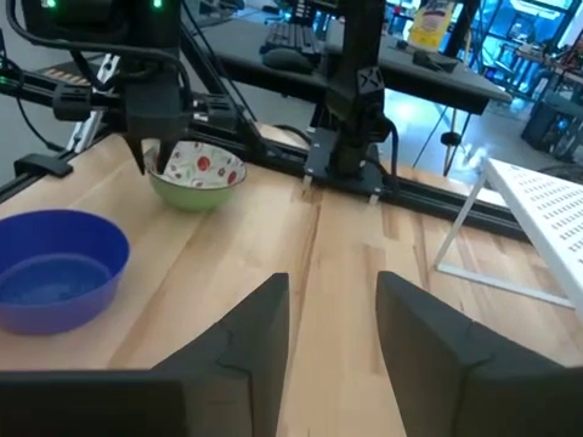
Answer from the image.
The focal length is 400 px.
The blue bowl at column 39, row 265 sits 347 mm from the gripper's fingertips.
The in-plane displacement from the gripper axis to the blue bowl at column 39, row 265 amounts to 246 mm to the left and 105 mm down.
